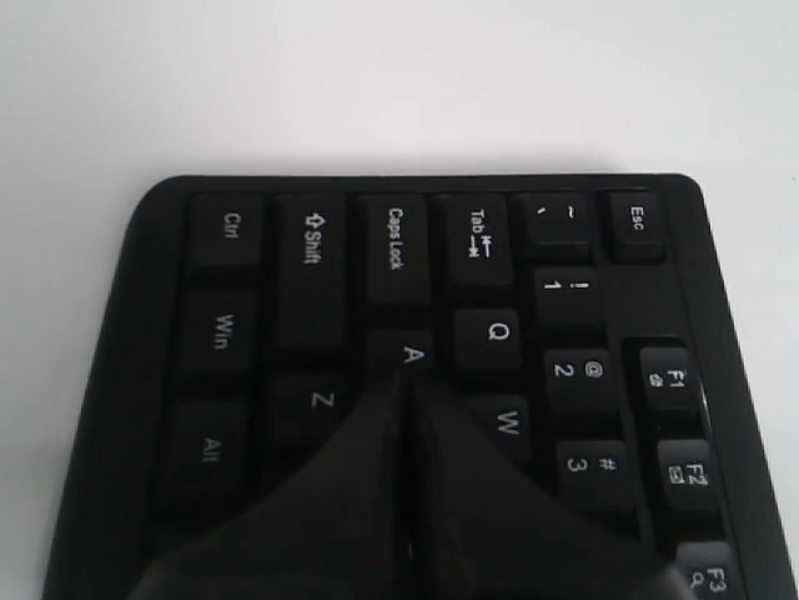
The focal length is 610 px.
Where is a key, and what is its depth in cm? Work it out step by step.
Location: (594, 484)
Edges: (558, 477), (629, 477)
Size in pixels = 629 - 558 = 71 px
Real size ≈ 1.4 cm
Distance = focal length · real size / size in pixels = 610 · 1.4 / 71 = 12.0 cm
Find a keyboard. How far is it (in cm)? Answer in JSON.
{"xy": [564, 299], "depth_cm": 13.7}
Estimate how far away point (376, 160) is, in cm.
17.1
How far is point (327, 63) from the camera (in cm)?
18.2
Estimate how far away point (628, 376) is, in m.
0.133
